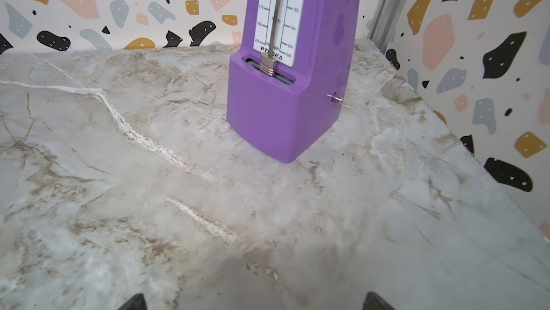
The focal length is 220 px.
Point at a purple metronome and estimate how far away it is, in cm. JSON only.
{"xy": [286, 103], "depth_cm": 17.4}
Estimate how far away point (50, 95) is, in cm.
27.3
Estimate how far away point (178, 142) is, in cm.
22.7
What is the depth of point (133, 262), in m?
0.156
